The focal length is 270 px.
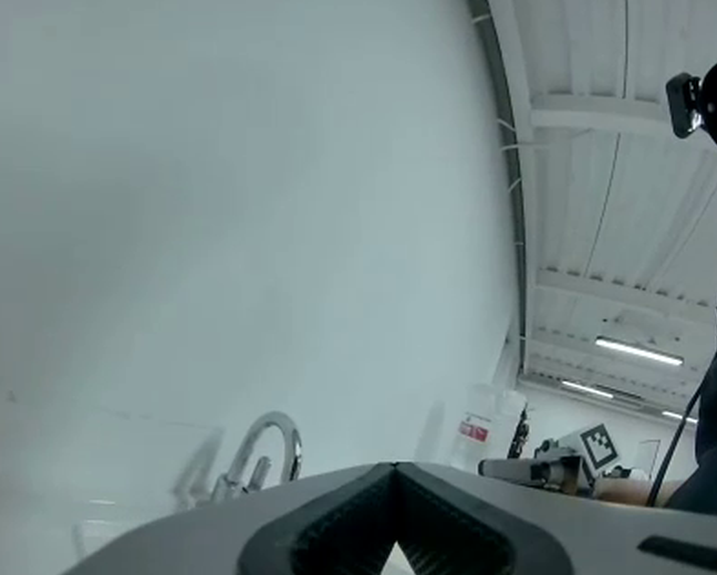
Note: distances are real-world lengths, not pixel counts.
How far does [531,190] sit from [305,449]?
80.70 inches

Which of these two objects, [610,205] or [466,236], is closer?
[466,236]

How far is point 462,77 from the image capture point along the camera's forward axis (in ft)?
3.248

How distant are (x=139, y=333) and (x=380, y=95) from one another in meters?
0.714

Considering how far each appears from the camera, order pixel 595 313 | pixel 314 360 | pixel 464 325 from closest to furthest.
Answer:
pixel 314 360 → pixel 464 325 → pixel 595 313

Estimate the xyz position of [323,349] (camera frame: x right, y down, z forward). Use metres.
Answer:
(-0.082, 0.142, 0.627)

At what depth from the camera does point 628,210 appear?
151.4 centimetres

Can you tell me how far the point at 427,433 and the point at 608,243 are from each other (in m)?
2.264

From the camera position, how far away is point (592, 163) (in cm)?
143.4

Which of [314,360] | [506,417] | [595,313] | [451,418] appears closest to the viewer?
[314,360]

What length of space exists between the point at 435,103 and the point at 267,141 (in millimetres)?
685

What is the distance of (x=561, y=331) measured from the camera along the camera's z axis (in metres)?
3.696

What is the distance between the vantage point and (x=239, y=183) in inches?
16.83

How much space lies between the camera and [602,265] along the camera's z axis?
6.954 feet

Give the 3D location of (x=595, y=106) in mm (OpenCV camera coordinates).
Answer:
(1200, -1024, 1049)

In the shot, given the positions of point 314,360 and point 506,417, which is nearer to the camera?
point 314,360

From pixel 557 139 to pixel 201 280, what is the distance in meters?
2.060

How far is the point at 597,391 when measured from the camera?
4.320 meters

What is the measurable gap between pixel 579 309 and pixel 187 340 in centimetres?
403.7

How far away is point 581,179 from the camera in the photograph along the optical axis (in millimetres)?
1589

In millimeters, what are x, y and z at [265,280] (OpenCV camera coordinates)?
(-166, -15, 489)

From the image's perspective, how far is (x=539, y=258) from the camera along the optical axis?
8.460 feet

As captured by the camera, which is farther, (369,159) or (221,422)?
(369,159)
